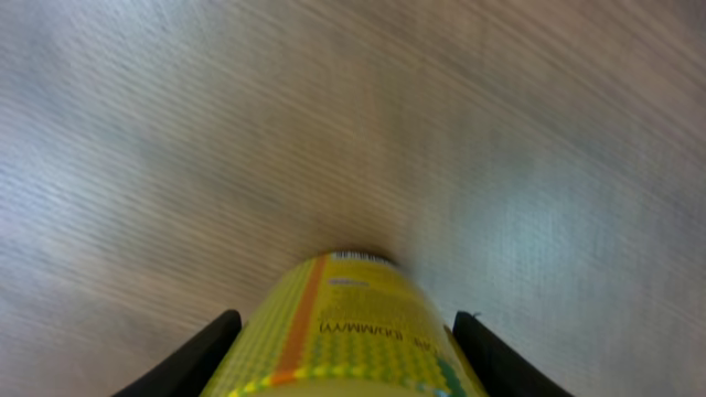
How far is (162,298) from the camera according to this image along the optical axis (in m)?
0.118

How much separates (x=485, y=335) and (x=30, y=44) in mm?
130

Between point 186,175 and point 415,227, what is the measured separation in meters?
0.072

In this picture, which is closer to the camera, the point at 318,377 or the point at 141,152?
the point at 318,377

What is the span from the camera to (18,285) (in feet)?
0.370

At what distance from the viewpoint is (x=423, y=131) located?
0.345 ft

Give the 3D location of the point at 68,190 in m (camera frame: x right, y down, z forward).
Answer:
(-0.082, -0.002, 0.103)

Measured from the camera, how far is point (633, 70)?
103 mm

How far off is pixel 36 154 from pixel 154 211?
0.034 m

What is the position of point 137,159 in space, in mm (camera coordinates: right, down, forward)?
(-61, -11, 102)

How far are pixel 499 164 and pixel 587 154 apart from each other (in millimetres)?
29

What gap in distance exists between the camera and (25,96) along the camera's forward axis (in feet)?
0.308

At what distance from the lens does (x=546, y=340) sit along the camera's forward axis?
13.7 centimetres

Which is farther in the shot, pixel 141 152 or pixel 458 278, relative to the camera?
pixel 458 278

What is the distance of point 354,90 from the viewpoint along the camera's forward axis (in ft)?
0.327

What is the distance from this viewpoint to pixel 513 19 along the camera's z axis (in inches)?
3.79

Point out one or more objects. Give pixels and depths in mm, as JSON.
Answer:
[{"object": "yellow cylindrical printed can", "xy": [364, 303], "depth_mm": 77}, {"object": "far-end barcode", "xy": [350, 256], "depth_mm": 113}]

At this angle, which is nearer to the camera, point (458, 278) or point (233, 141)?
point (233, 141)
